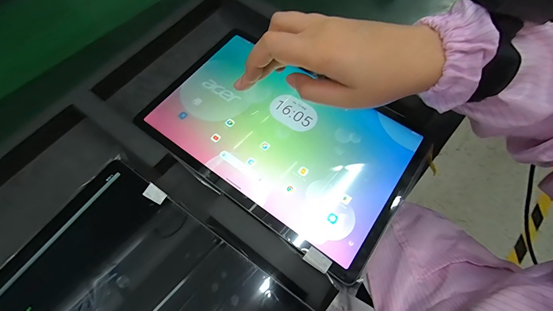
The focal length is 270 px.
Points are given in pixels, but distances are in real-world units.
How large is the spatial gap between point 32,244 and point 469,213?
132.8cm

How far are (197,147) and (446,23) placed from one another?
0.735 feet

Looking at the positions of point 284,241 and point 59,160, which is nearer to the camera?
point 284,241

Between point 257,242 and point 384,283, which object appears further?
point 384,283

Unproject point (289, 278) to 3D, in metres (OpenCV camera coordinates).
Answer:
(0.010, 0.097, 0.215)

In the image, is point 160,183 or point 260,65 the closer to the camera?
point 260,65

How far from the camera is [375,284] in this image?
346 millimetres

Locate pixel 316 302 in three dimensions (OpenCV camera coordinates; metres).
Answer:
(0.031, 0.113, 0.209)

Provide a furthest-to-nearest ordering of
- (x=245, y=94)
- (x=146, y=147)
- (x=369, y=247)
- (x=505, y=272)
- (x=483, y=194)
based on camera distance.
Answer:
(x=483, y=194) > (x=505, y=272) > (x=245, y=94) > (x=146, y=147) > (x=369, y=247)

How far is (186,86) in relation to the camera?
29.0 cm

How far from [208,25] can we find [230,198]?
22.7 centimetres

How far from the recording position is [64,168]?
0.255m

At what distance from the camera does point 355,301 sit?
1.123 feet

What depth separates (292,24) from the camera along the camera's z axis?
211 mm

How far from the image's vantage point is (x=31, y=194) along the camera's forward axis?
0.244 metres

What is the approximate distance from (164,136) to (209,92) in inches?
2.58

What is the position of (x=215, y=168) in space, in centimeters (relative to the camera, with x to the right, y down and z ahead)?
(-5.7, 1.2, 25.1)

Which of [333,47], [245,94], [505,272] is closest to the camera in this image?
[333,47]

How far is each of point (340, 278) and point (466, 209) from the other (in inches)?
45.56

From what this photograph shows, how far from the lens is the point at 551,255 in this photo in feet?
3.430

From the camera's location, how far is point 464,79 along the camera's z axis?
7.47 inches

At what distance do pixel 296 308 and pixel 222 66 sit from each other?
0.247 metres

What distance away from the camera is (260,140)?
261 mm
